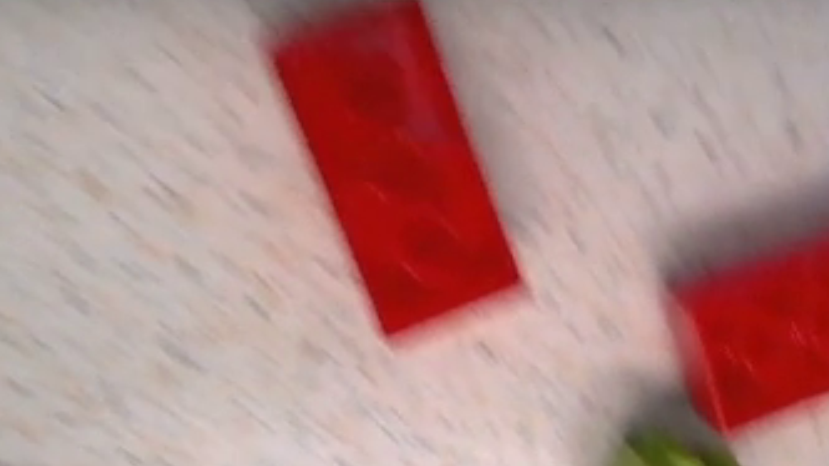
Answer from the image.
Tell me the distance from the viewpoint to the long red lego at (362, 78). Round it.
18 cm
Can I get the width of the long red lego at (362, 78)? Round it.
3 cm
Guess the length of the long red lego at (362, 78). Round it.
6 cm
